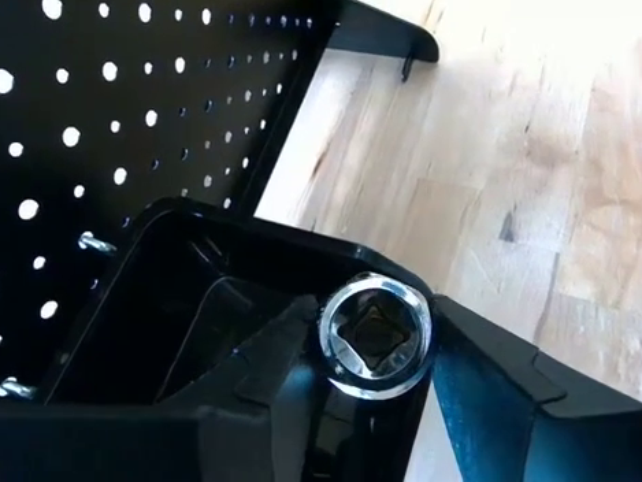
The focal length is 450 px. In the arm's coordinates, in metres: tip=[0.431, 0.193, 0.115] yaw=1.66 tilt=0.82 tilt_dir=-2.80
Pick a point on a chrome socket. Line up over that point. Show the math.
Chrome socket: pixel (374, 337)
Where the gripper would land: (379, 316)
Gap right in the picture: about 0.000 m
Gap up in the picture: about -0.008 m
Picture right, in the arm's axes = (cos(yaw), sin(yaw)) = (cos(1.66), sin(1.66)) = (-0.089, 0.996)
Picture up, in the arm's axes = (-sin(yaw), cos(yaw)) = (-0.996, -0.089)
Move = gap right * picture right + gap up * picture up = 0.000 * (-0.089, 0.996) + (-0.008) * (-0.996, -0.089) = (0.008, 0.001) m
New position = tip + move = (0.431, 0.193) + (0.008, 0.001) = (0.439, 0.194) m
Distance to move = sqrt(0.008^2 + 0.001^2) = 0.008 m
Already lined up (within 0.02 m)? 0.008 < 0.02, so yes
